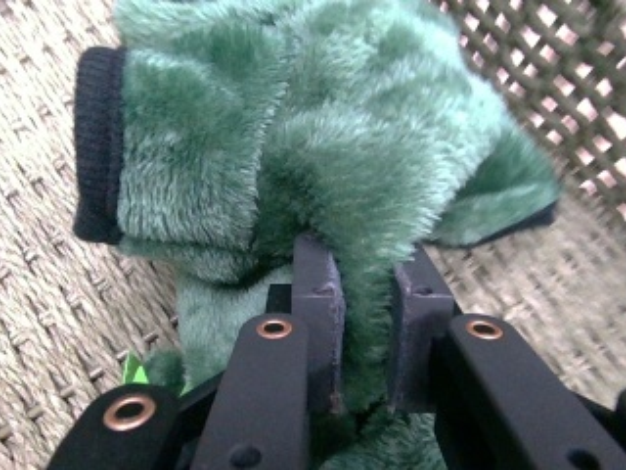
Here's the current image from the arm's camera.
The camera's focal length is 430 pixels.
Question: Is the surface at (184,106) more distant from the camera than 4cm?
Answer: Yes

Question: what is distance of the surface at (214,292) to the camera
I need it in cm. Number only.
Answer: 11.2

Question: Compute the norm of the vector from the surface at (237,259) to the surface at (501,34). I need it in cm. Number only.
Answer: 13.4

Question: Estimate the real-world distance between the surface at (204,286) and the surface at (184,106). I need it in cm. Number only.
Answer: 4.7

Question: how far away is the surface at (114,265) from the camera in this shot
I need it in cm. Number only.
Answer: 15.9

